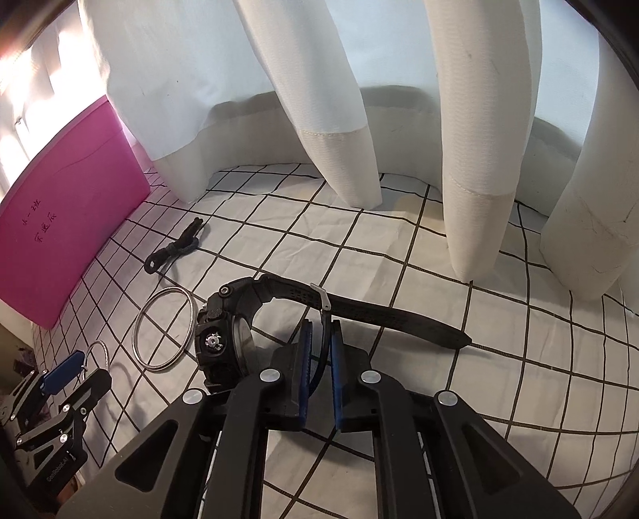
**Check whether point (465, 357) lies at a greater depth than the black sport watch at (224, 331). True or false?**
True

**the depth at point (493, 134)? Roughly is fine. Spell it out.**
Seven centimetres

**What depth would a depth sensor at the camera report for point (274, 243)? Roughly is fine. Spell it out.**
Nineteen centimetres

